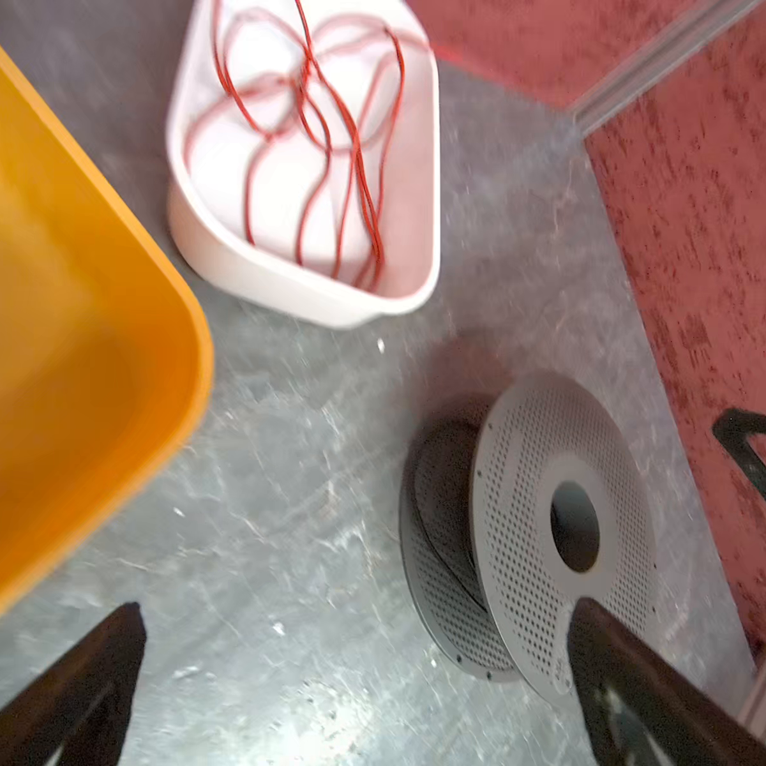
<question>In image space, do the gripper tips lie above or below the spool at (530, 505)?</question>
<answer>below</answer>
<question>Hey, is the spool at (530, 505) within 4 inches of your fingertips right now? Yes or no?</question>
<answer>no</answer>
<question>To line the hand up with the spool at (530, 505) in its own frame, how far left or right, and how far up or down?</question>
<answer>right by 4.3 inches, down by 3.8 inches</answer>
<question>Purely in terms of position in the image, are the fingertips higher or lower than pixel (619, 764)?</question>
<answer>higher</answer>
